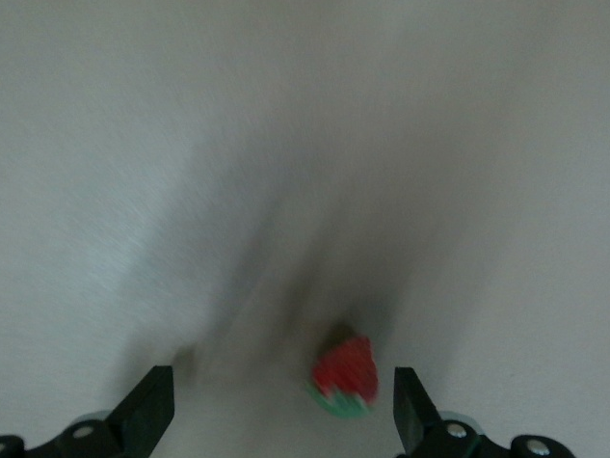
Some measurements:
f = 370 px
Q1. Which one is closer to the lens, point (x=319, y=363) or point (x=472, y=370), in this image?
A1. Point (x=319, y=363).

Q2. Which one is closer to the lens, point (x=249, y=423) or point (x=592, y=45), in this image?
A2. Point (x=249, y=423).

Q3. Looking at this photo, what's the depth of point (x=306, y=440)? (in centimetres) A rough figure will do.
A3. 18cm.

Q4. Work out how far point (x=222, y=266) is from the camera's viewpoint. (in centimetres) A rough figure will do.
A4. 17cm.

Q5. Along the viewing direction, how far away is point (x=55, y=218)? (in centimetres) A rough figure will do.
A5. 16cm.

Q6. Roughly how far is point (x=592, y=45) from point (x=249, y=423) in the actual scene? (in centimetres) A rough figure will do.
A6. 28cm.

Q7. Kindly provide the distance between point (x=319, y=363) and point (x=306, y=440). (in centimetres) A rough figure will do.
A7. 4cm.

